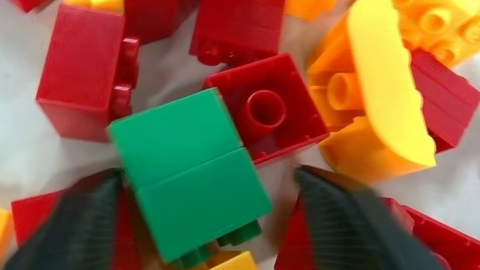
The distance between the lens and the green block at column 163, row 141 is 9 centimeters.
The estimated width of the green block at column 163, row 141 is 2 centimeters.
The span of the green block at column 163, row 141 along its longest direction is 3 centimeters.
